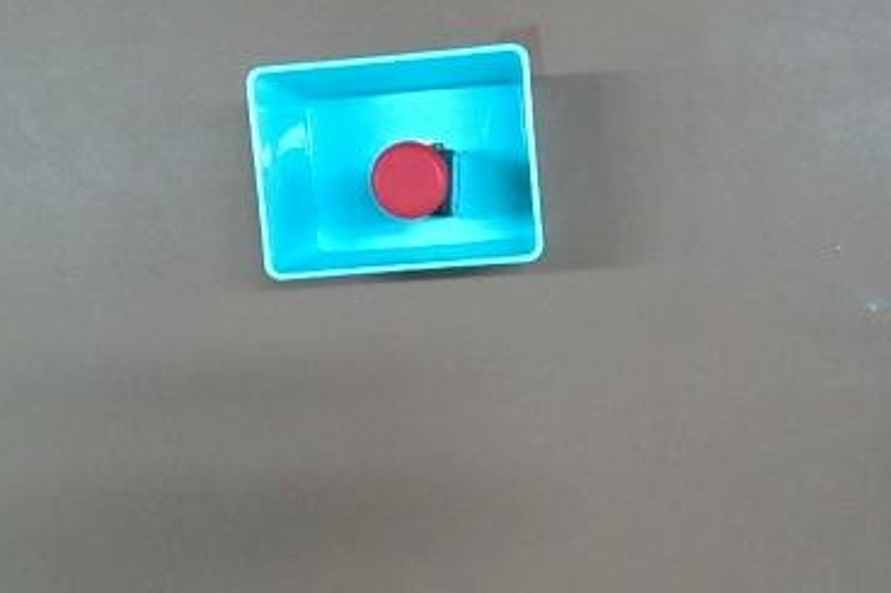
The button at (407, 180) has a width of 4 centimetres.
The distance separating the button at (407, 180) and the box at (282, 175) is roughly 8 centimetres.
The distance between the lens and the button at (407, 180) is 46 centimetres.
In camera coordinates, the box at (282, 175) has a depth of 50 centimetres.
